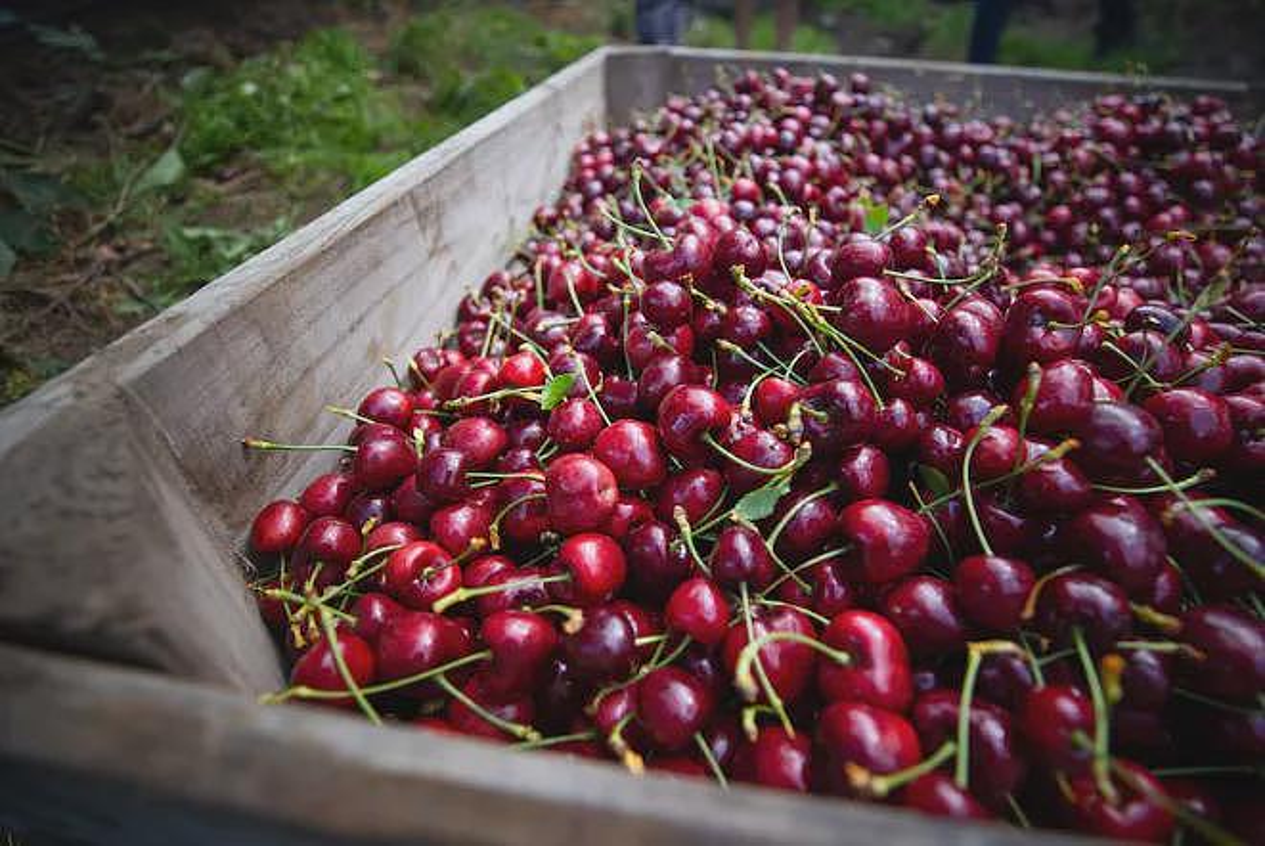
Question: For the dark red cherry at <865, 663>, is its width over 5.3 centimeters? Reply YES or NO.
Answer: NO

